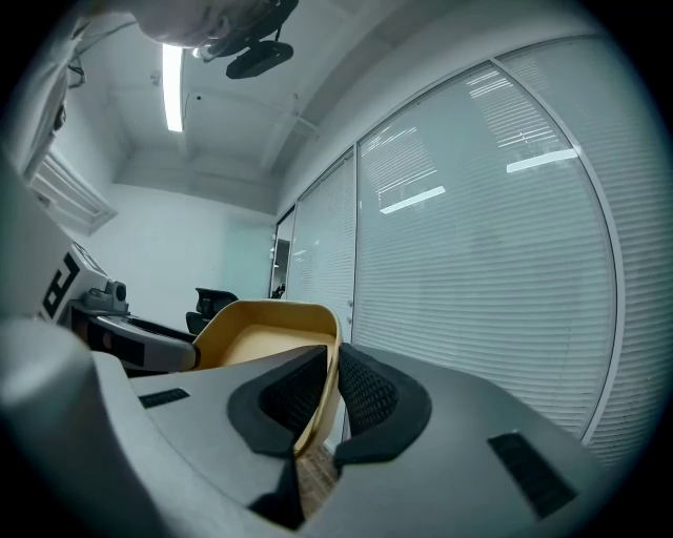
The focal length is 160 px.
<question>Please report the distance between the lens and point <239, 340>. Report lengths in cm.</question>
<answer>Its depth is about 15.7 cm.</answer>
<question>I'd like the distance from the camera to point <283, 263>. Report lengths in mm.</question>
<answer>2343 mm or so.</answer>
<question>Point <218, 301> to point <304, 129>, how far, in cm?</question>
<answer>It comes to 208.0 cm.</answer>
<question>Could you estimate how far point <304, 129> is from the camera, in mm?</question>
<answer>Roughly 1596 mm from the viewpoint.</answer>
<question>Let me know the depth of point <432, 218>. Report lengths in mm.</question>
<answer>I'd say 562 mm.</answer>
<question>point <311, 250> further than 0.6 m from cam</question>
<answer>Yes.</answer>
